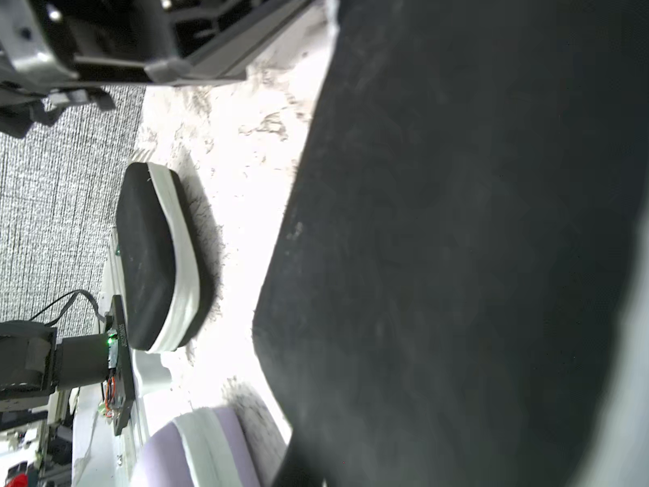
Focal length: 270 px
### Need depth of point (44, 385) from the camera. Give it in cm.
~33.6 cm

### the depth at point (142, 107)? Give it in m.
~0.496 m

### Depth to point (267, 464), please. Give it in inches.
~5.7 in

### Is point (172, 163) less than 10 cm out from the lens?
no

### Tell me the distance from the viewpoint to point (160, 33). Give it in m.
~0.081 m

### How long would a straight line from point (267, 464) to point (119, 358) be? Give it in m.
~0.349 m

